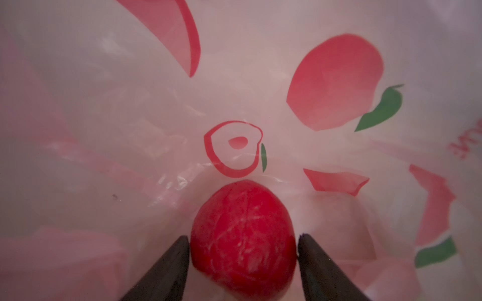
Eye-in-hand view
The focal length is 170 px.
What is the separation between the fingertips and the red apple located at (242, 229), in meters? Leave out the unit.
0.020

